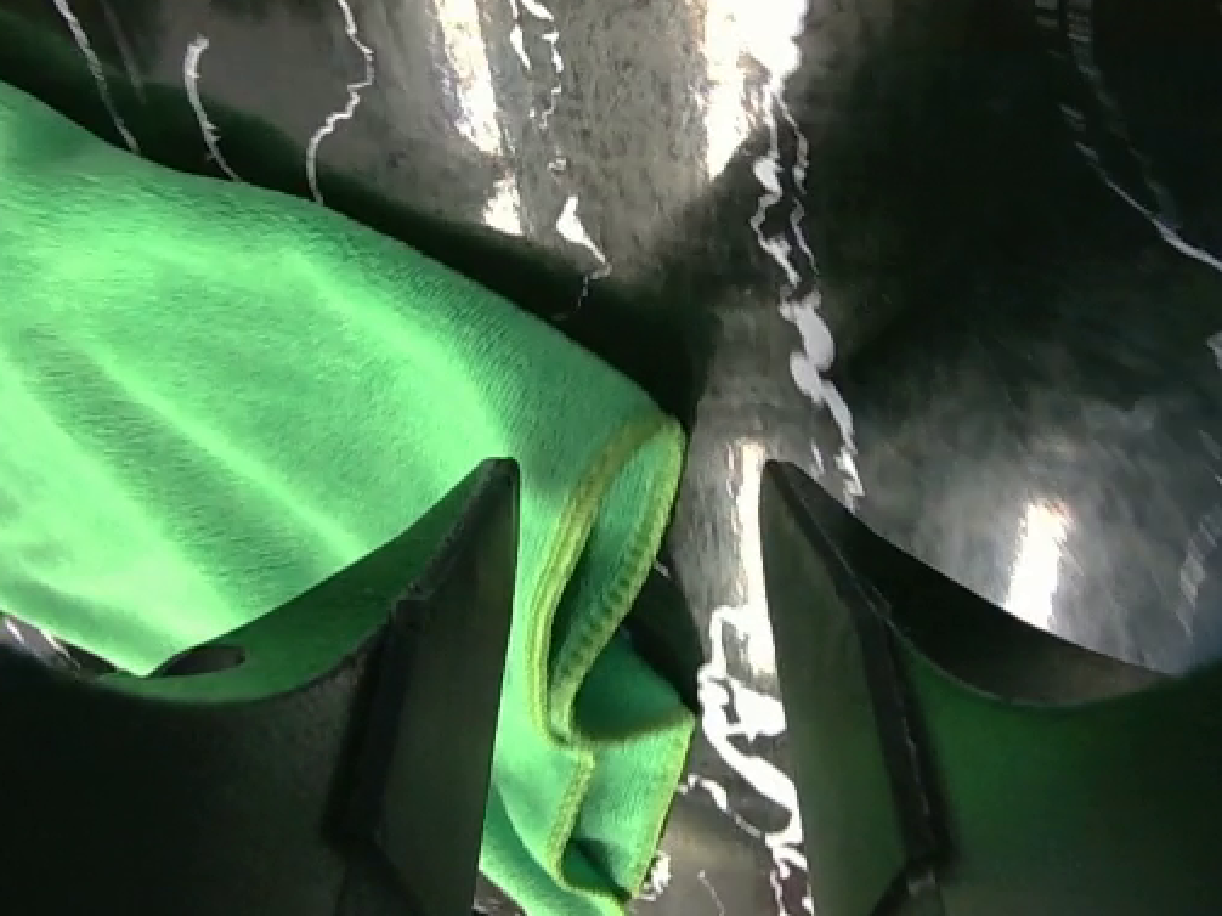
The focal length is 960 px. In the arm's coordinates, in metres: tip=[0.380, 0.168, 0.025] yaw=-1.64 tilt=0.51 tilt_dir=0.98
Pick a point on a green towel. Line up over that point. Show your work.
Green towel: at (161, 392)
Spot straight below the gripper: (659, 445)
Offset right in the image ≈ -0.114 m
Offset up in the image ≈ -0.021 m (measured in the arm's xy plane; from this camera angle, the point appears above the landing spot)
Image right, in the arm's axes = (cos(yaw), sin(yaw)) = (cos(-1.64), sin(-1.64)) = (-0.069, -0.998)
Image up, in the arm's axes = (-sin(yaw), cos(yaw)) = (0.998, -0.069)
Move = offset right × image right + offset up × image up = -0.114 × (-0.069, -0.998) + (-0.021) × (0.998, -0.069) = (-0.013, 0.115) m
Target = tip + move = (0.380, 0.168) + (-0.013, 0.115) = (0.367, 0.283) m
Distance to move = √((-0.013)² + 0.115²) = 0.116 m
Lined up before moving (within 0.02 m)? 0.116 ≥ 0.02, so no
